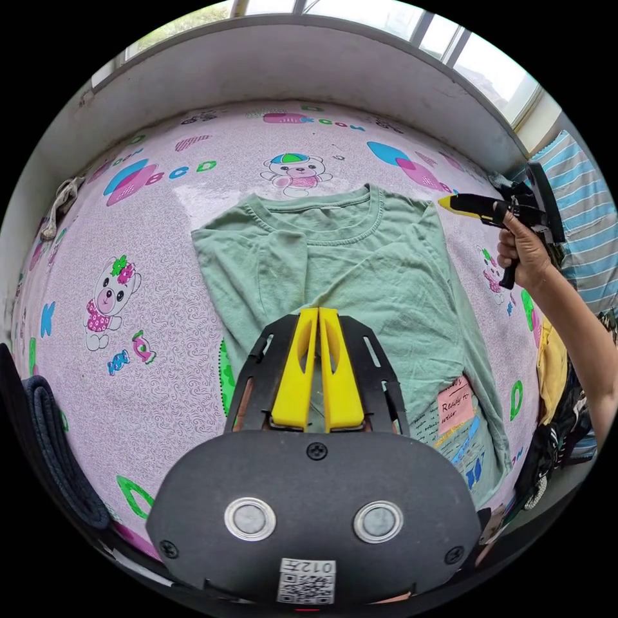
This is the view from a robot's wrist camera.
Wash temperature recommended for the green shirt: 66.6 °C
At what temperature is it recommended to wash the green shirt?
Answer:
66.6 °C
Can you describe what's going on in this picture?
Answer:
A fisheye view over a black and yellow gripper shows a green shirt lying on a pink cartoon-printed sheet, while a person's hand holds another similar gripper at the right.
Pick the nearer of pixel (382, 182) and pixel (431, 370). Tell me briefly.
Answer:
Pixel (431, 370), it seems.
Find which of pixel (238, 435) and pixel (261, 315) lies farther from the camera. Tell me briefly.
Answer:
Looks like pixel (261, 315).
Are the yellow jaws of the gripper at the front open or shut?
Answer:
Nearly shut
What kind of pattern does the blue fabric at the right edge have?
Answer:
It has blue and pale stripes.
